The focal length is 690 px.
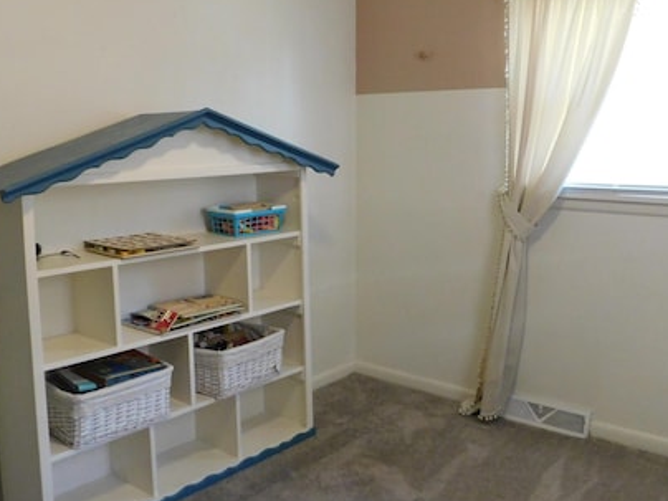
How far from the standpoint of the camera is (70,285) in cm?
239

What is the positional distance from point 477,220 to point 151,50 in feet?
5.23

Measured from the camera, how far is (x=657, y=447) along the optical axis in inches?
109

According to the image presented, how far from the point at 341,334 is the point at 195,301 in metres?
1.15

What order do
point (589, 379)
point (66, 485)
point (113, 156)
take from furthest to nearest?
point (589, 379) > point (66, 485) > point (113, 156)

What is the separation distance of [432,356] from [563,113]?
1.35 m

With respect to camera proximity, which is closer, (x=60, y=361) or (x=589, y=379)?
(x=60, y=361)

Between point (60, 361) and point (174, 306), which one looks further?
point (174, 306)

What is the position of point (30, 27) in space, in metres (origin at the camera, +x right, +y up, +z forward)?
(-0.99, 0.73, 2.22)

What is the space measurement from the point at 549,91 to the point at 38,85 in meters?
1.92

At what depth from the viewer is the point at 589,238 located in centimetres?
282

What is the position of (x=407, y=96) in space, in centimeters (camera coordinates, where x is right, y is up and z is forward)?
(36, 75, 330)

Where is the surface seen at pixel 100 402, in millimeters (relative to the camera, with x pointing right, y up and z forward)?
(-731, -474, 2188)

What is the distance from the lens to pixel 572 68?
2678 mm

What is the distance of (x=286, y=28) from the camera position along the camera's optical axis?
3.07 meters

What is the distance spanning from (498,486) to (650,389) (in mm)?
771

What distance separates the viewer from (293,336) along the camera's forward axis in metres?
2.90

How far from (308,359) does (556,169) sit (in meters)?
1.28

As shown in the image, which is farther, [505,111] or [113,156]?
[505,111]

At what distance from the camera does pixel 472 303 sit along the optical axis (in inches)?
127

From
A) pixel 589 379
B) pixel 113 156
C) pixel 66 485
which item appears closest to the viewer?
pixel 113 156

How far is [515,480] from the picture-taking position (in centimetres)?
258

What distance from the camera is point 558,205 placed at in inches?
113
